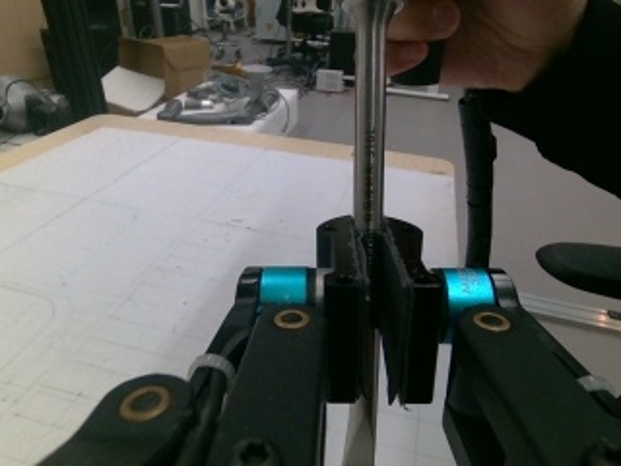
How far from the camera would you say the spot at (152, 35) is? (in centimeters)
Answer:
I'd estimate 327.1 cm.
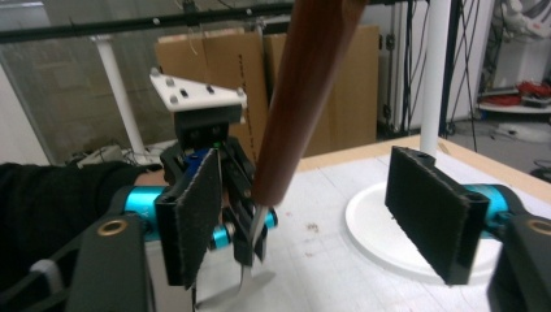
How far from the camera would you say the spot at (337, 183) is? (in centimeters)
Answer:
I'd estimate 53.0 cm.
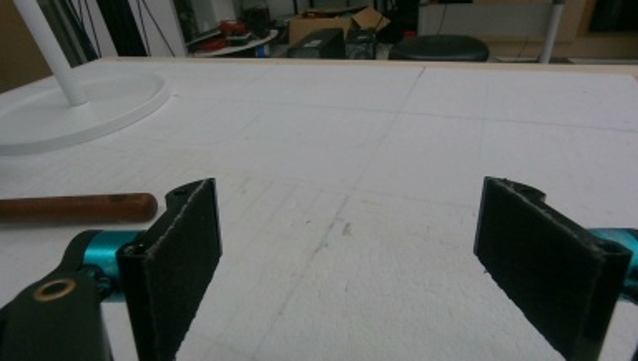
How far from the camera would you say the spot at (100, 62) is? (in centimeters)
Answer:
I'd estimate 65.1 cm.
